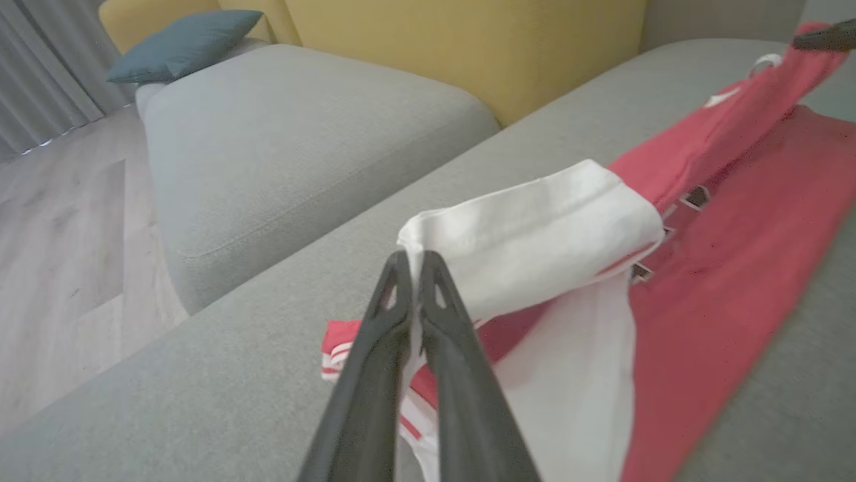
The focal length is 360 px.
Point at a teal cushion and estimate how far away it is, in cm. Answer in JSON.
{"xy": [184, 40], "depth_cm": 128.3}
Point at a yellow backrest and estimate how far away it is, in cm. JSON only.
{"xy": [458, 15], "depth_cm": 62.0}
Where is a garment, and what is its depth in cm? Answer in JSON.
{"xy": [717, 282], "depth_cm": 20.4}
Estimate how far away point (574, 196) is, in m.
0.143
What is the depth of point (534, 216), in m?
0.135
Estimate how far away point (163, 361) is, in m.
0.293
